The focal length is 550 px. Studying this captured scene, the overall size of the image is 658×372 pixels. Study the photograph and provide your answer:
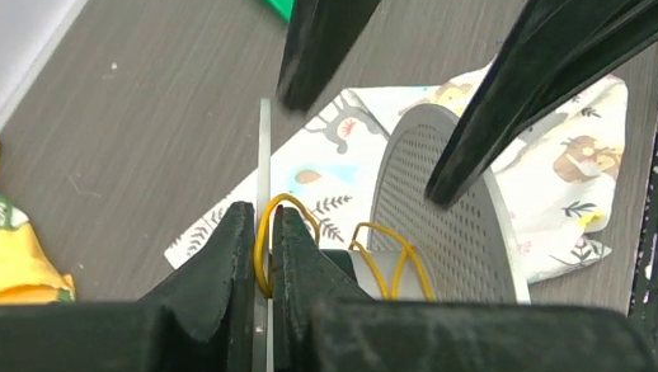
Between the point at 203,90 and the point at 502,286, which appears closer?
the point at 502,286

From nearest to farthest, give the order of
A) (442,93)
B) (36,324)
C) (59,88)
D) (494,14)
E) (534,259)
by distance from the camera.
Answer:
(36,324) < (534,259) < (442,93) < (494,14) < (59,88)

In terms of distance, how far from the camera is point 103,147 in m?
0.62

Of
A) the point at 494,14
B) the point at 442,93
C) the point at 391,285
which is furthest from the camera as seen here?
the point at 494,14

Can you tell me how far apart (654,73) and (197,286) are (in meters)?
0.60

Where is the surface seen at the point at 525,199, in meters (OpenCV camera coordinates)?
(0.172, 0.011, 0.508)

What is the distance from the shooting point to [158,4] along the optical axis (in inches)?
27.78

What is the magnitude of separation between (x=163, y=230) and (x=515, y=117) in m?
0.50

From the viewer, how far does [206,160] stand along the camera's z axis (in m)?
0.59

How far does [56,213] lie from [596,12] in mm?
606

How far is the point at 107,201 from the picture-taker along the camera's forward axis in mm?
589

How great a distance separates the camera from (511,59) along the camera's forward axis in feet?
0.37

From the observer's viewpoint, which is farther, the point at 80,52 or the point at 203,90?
the point at 80,52

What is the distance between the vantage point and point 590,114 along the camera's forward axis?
53.8 centimetres

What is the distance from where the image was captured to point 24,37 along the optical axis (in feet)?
2.25

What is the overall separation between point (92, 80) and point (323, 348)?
715 mm

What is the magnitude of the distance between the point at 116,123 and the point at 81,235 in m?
0.14

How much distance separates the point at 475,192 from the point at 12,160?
63.3cm

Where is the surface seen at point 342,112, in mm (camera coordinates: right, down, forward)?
(13, -80, 592)

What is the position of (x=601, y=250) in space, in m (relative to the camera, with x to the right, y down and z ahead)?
(0.226, 0.053, 0.489)

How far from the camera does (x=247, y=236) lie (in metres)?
0.11

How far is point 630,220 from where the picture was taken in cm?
50.9

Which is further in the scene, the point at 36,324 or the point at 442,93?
the point at 442,93
